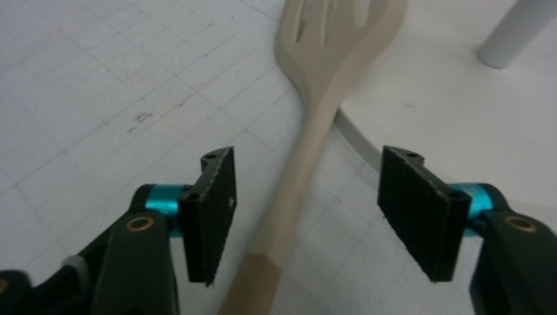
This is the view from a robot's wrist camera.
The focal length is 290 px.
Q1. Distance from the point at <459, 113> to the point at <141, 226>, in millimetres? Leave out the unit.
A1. 151

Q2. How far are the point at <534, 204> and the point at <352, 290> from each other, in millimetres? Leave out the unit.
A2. 87

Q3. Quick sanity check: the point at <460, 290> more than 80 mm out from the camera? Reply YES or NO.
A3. YES

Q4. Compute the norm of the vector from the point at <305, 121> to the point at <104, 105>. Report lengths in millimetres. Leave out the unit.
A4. 111

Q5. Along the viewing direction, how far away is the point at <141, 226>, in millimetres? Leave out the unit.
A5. 64

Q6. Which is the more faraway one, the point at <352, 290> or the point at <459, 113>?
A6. point at <459, 113>

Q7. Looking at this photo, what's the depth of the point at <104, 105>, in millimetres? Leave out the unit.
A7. 157

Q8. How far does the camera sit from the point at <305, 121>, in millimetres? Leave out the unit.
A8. 146

